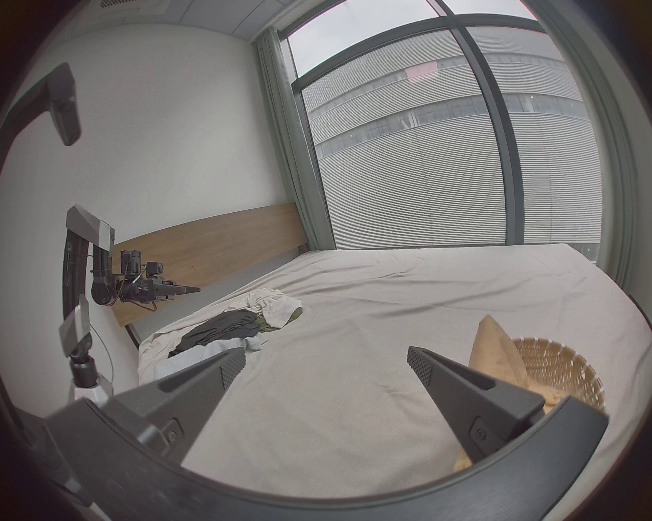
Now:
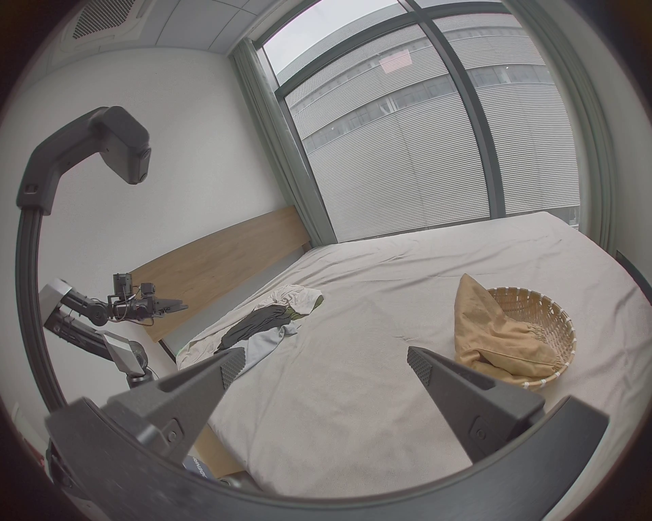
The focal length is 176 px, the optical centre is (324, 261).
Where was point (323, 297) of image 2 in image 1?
[302, 310]
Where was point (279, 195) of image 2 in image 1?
[281, 190]
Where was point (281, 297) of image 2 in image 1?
[255, 302]
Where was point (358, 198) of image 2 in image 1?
[364, 204]
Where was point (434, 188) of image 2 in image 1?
[449, 204]
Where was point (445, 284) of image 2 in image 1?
[452, 319]
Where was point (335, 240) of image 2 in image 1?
[334, 246]
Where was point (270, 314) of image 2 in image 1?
[237, 320]
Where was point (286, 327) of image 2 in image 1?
[249, 340]
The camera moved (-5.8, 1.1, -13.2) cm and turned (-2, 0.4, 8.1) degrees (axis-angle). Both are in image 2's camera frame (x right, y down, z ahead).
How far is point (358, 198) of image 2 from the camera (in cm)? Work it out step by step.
In image 1: (364, 204)
Lens distortion: small
With the camera's turn undone = (364, 204) rotated by (2, -0.4, -8.1) degrees = (354, 192)
Parallax in y = 192 - 198 = -6 px, too small to triangulate
Depth ≈ 143.9 cm
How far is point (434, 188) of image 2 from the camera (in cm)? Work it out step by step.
In image 1: (449, 204)
Lens distortion: too large to triangulate
Depth ≈ 109.9 cm
